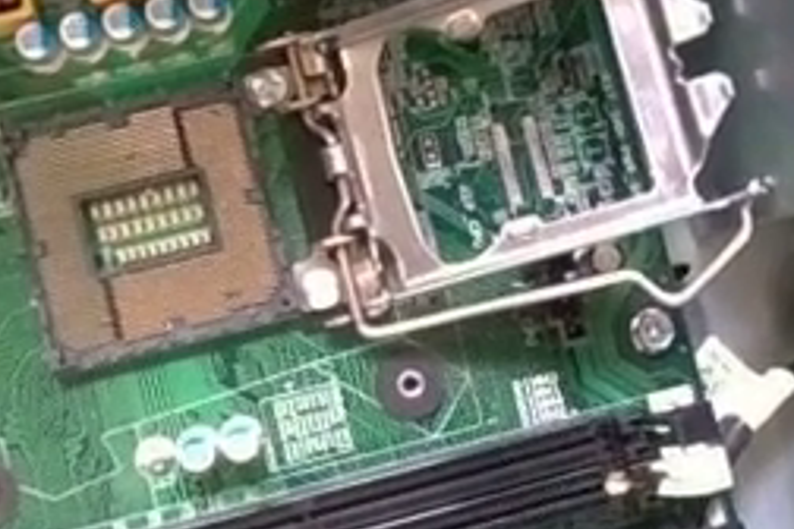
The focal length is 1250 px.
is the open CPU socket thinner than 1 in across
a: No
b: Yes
a: No
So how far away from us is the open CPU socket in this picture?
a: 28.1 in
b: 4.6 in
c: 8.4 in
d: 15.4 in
c: 8.4 in
